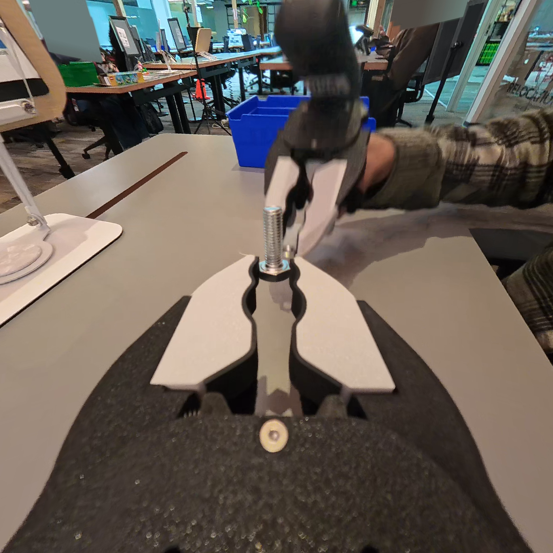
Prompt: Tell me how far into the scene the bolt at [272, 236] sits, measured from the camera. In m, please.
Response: The bolt at [272, 236] sits about 0.116 m away.

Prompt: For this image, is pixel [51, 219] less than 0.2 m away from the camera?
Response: nope

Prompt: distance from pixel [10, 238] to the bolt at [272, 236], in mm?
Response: It comes to 454 mm.

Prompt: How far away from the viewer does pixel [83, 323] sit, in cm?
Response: 24.1 cm or so.

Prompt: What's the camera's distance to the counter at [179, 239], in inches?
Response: It's roughly 13.4 in from the lens.

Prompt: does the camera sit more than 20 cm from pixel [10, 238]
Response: yep

